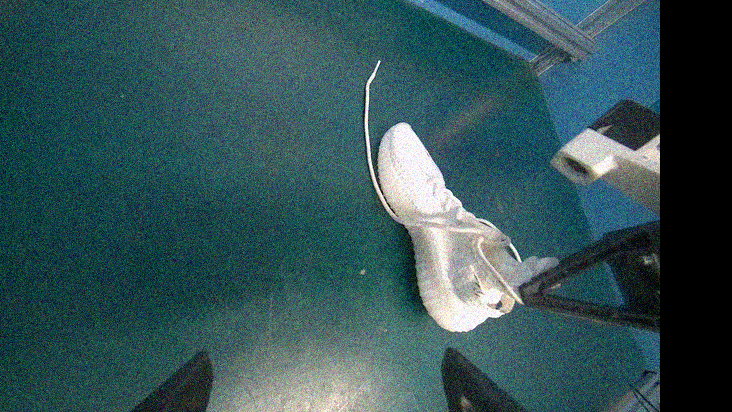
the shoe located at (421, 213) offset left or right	11 centimetres right.
